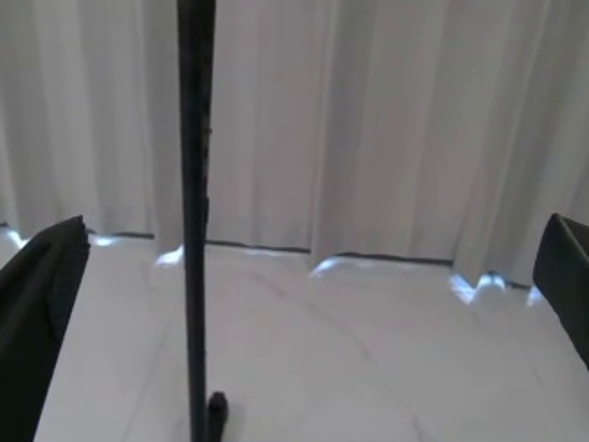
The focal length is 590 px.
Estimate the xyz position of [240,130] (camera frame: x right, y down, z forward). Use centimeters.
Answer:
(-12.5, -20.5, 135.5)

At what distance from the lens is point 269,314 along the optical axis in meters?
1.293

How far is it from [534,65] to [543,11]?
0.104 metres

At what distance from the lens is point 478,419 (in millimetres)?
1099

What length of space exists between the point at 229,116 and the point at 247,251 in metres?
0.342

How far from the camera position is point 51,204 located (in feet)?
4.735

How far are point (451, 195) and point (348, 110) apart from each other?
13.09 inches

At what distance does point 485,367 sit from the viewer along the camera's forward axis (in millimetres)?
1216

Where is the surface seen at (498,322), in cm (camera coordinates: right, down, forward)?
(45.4, 22.7, 133.3)

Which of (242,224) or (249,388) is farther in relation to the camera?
(242,224)

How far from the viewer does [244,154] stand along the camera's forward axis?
1388 mm

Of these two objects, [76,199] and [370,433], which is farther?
[76,199]

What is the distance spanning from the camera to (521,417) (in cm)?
111.3

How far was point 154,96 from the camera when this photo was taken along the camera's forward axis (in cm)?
127.3

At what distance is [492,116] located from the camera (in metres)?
1.298

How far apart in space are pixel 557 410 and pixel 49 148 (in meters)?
1.233

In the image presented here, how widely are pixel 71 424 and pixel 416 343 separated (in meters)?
0.706

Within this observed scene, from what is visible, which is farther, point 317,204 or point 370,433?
point 317,204

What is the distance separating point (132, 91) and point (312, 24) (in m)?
0.417

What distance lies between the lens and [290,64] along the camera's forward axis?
4.152 ft

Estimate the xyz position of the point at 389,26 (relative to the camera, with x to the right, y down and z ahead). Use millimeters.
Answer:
(194, -399, 1240)
